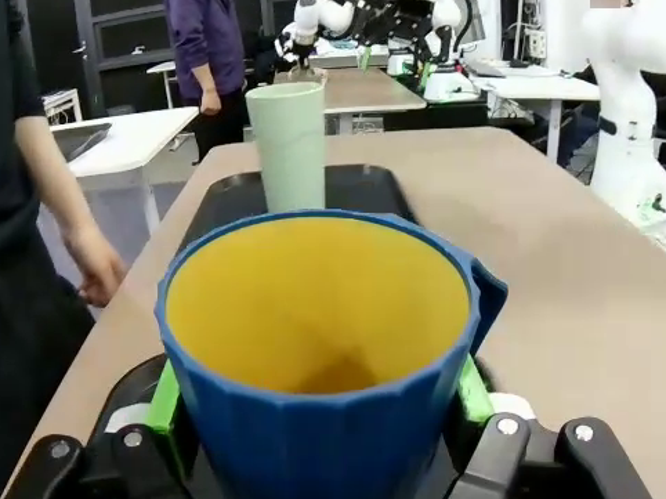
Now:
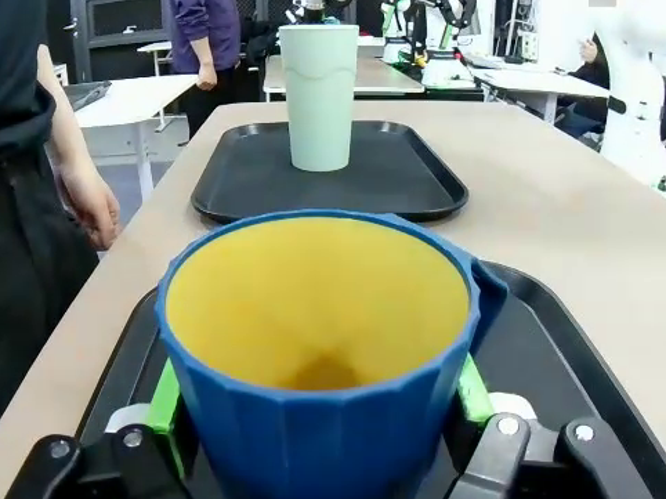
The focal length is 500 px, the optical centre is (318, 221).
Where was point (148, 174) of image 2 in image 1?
[153, 210]
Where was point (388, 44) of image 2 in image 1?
[392, 56]
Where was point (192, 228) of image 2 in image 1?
hidden
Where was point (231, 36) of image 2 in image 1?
[233, 59]
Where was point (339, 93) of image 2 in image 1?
[308, 154]
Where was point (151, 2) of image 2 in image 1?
[157, 21]
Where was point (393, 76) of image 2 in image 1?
[396, 91]
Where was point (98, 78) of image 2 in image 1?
[110, 103]
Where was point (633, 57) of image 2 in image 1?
[622, 75]
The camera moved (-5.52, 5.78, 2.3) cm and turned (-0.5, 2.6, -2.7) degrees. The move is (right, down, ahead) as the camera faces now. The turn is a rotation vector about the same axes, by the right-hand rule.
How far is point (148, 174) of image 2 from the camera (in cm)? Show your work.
In image 1: (153, 210)
Lens distortion: too large to triangulate
Estimated depth ≈ 122.9 cm
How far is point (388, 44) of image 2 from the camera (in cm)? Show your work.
In image 1: (392, 56)
Lens distortion: too large to triangulate
Estimated depth ≈ 257.7 cm
